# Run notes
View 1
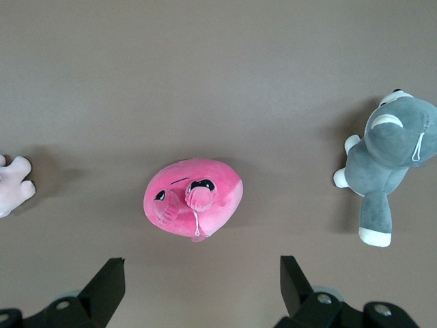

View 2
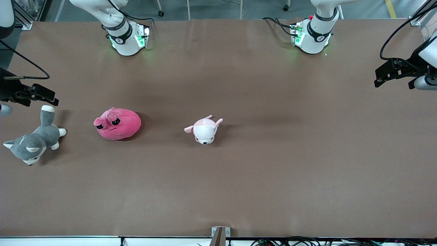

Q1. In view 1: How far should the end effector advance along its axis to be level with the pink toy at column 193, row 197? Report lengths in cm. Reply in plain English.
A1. Something like 22.7 centimeters.

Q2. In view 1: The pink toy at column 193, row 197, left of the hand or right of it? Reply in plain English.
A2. It's left for the pink toy at column 193, row 197.

